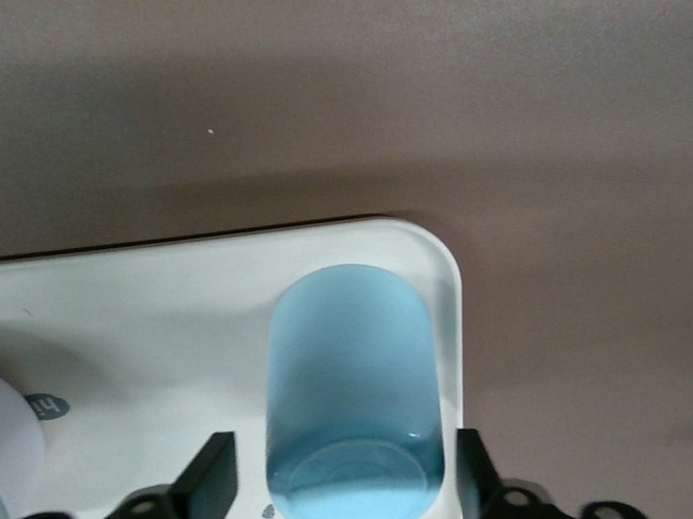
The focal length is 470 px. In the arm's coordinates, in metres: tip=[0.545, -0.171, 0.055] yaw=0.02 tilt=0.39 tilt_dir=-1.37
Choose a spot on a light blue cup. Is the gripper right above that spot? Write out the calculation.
Light blue cup: at (349, 398)
Where the gripper would land: (347, 447)
Error right in the image ≈ 0.002 m
Error up in the image ≈ 0.033 m
Image right, in the arm's axes = (cos(yaw), sin(yaw)) = (cos(0.02), sin(0.02)) = (1.000, 0.020)
Image up, in the arm's axes = (-sin(yaw), cos(yaw)) = (-0.020, 1.000)
Move = error right × image right + error up × image up = 0.002 × (1.000, 0.020) + 0.033 × (-0.020, 1.000) = (0.001, 0.033) m
New position = tip + move = (0.545, -0.171) + (0.001, 0.033) = (0.546, -0.138) m
Distance to move = √(0.001² + 0.033²) = 0.033 m
Lined up (within 0.02 m)? 0.033 ≥ 0.02, so no
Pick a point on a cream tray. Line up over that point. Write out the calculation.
Cream tray: at (144, 325)
Where the gripper would land: (347, 447)
Error right in the image ≈ -0.088 m
Error up in the image ≈ 0.018 m
Image right, in the arm's axes = (cos(yaw), sin(yaw)) = (cos(0.02), sin(0.02)) = (1.000, 0.020)
Image up, in the arm's axes = (-sin(yaw), cos(yaw)) = (-0.020, 1.000)
Move = error right × image right + error up × image up = -0.088 × (1.000, 0.020) + 0.018 × (-0.020, 1.000) = (-0.088, 0.016) m
New position = tip + move = (0.545, -0.171) + (-0.088, 0.016) = (0.457, -0.155) m
Distance to move = √((-0.088)² + 0.016²) = 0.089 m
Lined up before moving (within 0.02 m)? 0.089 ≥ 0.02, so no
